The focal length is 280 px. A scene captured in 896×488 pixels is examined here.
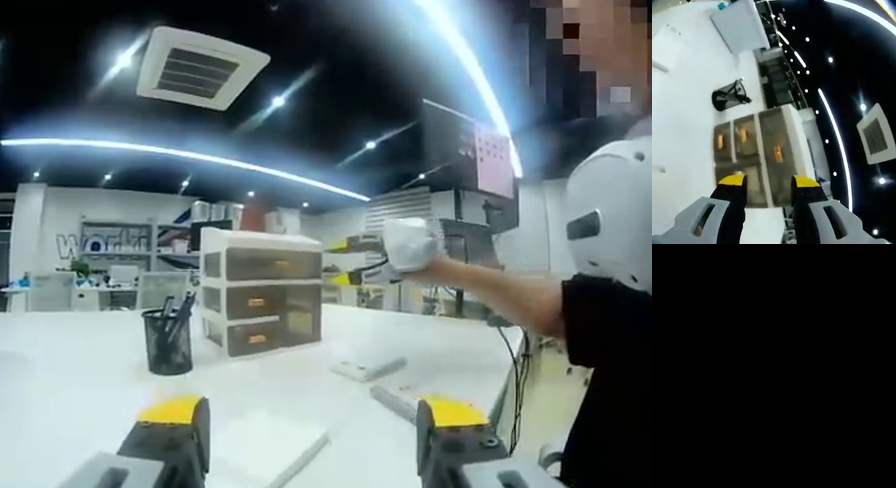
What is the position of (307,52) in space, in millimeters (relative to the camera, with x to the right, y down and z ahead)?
(-138, -1732, 2010)

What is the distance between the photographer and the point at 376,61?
212.0 centimetres

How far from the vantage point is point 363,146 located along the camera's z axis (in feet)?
12.667

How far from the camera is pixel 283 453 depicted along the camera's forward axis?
175mm

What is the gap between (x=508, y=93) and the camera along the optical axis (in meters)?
2.156

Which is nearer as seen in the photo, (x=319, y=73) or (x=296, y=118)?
(x=319, y=73)

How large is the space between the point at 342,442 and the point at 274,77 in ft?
9.406

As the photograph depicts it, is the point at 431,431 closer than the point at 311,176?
Yes

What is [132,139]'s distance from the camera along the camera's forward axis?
2883 mm

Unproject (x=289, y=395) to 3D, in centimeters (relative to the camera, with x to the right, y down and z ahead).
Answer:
(-4.7, 20.0, 32.0)

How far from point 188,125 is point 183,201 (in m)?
2.639

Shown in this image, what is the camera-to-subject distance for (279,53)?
1.993 meters

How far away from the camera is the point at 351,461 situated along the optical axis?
0.593ft

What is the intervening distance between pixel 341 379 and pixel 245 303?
218mm

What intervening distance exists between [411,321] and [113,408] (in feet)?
2.770

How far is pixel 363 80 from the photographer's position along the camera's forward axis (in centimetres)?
242.8

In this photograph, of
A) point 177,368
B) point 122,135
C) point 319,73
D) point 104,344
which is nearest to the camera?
point 177,368

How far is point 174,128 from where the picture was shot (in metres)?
2.918

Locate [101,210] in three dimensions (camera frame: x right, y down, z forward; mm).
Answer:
(-4181, -770, 3846)

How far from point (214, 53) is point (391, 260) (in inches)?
81.93

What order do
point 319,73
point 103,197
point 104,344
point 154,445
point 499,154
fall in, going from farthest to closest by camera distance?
1. point 103,197
2. point 319,73
3. point 499,154
4. point 104,344
5. point 154,445

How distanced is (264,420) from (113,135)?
4.034 meters
